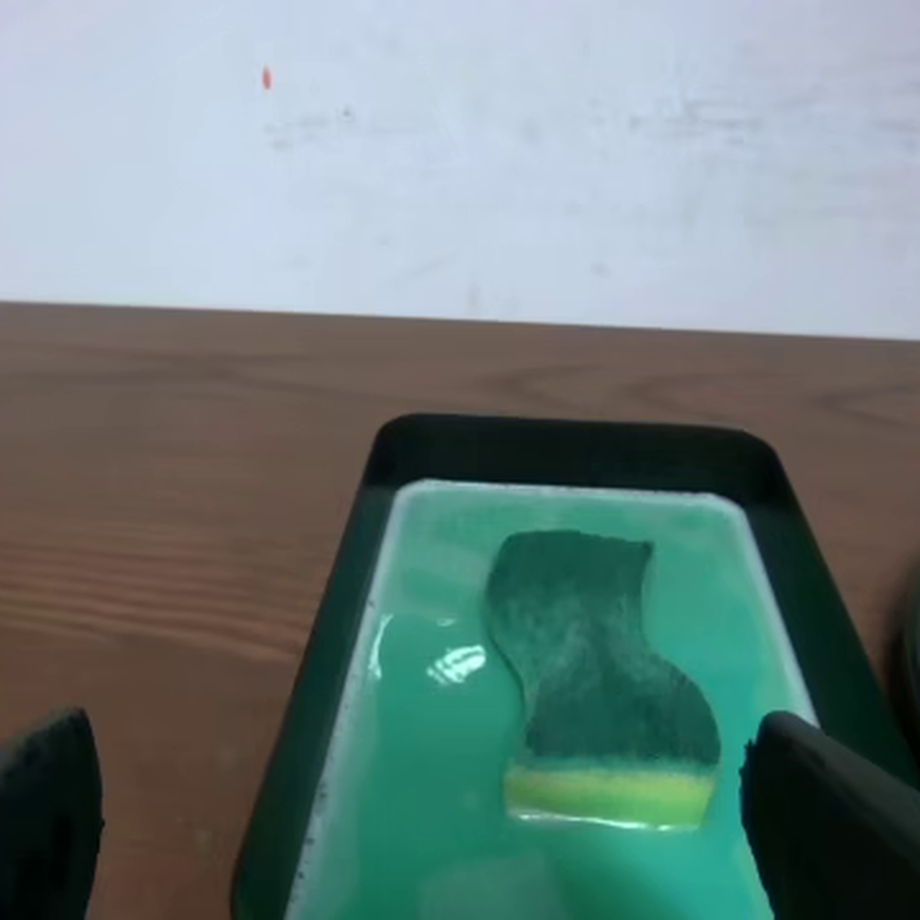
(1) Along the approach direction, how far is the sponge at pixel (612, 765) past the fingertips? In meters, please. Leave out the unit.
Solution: 0.118
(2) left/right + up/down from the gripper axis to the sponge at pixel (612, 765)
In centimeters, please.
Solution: right 5.9, then down 12.5
